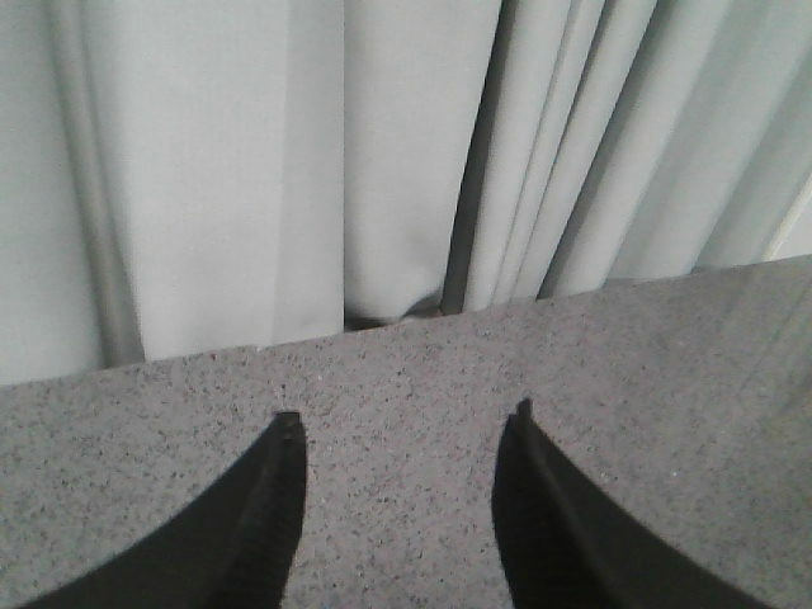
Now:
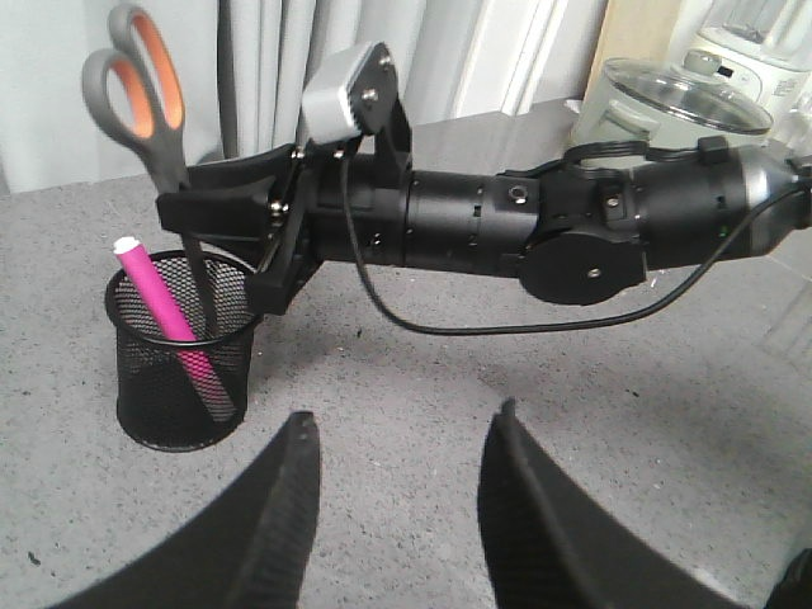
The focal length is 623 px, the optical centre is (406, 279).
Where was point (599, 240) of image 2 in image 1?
moved
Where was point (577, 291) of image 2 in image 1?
moved
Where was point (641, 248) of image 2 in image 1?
moved
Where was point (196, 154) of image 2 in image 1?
[407, 297]
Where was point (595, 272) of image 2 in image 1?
moved
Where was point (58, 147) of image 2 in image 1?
[220, 298]
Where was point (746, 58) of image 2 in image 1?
out of view
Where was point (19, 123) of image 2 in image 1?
[168, 262]
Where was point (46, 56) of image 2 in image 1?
[220, 166]
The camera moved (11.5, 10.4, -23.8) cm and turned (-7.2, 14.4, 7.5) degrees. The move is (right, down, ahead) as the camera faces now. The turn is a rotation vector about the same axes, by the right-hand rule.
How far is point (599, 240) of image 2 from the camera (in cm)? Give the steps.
Match in image 1: it moved, so can't triangulate
Estimated depth ≈ 29.5 cm
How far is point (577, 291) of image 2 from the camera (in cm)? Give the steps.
Match in image 1: it moved, so can't triangulate
Estimated depth ≈ 31.8 cm
